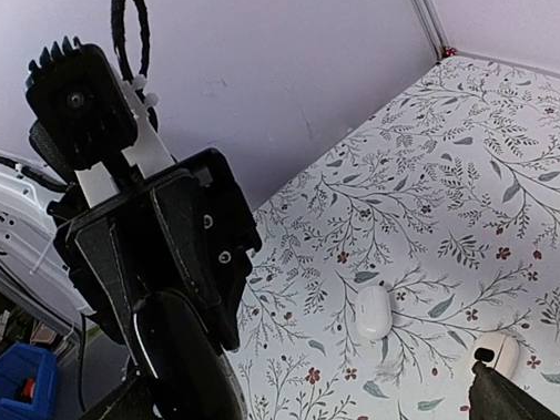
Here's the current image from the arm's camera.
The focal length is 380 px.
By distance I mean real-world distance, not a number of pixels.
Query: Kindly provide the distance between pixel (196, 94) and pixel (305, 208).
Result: around 0.272 metres
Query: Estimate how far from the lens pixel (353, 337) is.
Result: around 0.400 metres
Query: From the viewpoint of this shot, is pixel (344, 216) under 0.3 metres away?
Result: no
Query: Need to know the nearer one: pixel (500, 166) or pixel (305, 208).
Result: pixel (500, 166)
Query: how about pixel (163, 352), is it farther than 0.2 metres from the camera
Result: no
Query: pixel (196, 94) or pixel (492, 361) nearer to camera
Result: pixel (492, 361)
